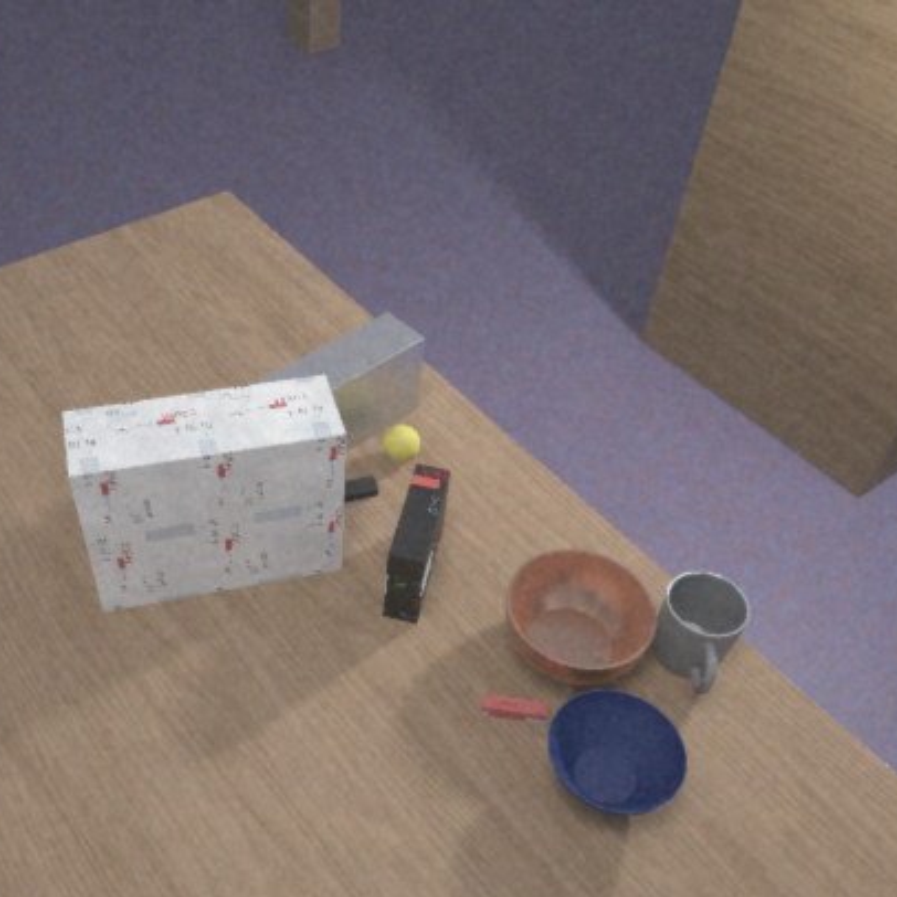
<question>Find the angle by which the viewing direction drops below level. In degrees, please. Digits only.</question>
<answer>44</answer>
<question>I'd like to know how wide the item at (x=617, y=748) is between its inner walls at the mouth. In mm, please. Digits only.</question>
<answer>119</answer>
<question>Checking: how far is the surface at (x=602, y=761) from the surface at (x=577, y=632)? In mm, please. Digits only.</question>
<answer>144</answer>
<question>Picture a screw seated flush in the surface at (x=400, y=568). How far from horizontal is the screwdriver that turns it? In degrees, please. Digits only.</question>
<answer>1</answer>
